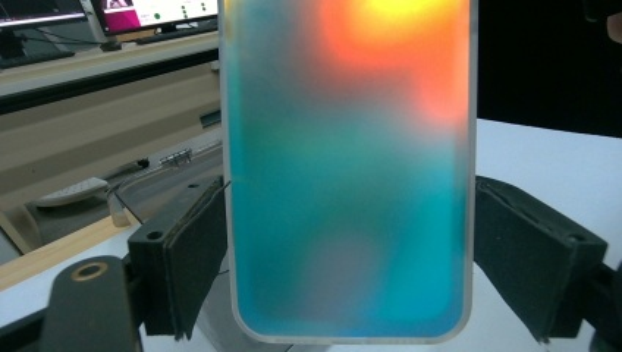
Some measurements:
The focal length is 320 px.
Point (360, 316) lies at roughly 90 millimetres from the camera.
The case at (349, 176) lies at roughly 86 millimetres from the camera.
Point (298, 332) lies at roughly 92 millimetres from the camera.
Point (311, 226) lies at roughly 88 millimetres from the camera.
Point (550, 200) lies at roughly 324 millimetres from the camera.
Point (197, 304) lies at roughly 76 millimetres from the camera.
